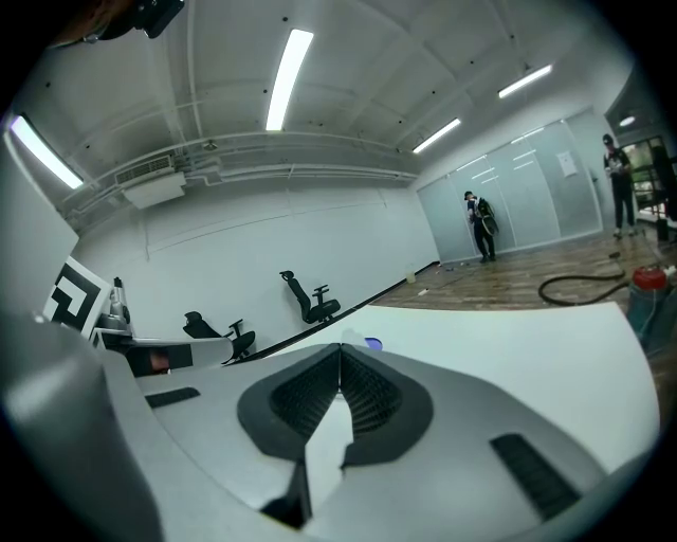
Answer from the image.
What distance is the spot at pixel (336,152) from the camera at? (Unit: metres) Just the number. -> 3.15
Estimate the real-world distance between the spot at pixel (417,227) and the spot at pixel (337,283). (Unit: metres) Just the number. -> 2.97
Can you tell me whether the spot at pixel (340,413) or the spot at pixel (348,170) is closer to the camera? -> spot at pixel (340,413)
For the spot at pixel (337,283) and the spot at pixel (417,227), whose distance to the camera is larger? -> spot at pixel (417,227)
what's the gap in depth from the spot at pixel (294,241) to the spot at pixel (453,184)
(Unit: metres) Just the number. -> 0.63
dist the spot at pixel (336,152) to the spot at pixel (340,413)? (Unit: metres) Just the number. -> 4.08
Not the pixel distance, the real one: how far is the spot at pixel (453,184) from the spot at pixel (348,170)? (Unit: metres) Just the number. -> 2.73
